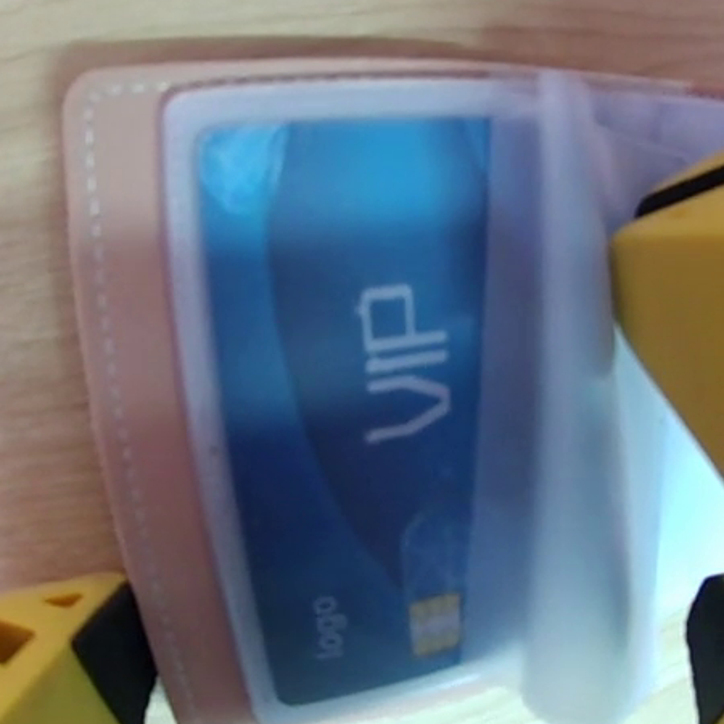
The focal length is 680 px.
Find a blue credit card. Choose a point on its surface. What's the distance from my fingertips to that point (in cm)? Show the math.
Where the fingertips would meet: pixel (425, 616), depth ≈ 9.0 cm
Blue credit card: pixel (340, 226), depth ≈ 8.9 cm
Ahead = object depth - fingertip depth = 8.9 - 9.0 = -0.1 cm
Right of the fingertips ≈ -1.1 cm
Down from the fingertips ≈ -5.6 cm
Distance = sqrt(ahead^2 + right^2 + down^2) = sqrt((-0.1)^2 + (-1.1)^2 + (-5.6)^2) = 5.7 cm
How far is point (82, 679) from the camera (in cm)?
7.0
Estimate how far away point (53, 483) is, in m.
0.086
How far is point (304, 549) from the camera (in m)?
0.092
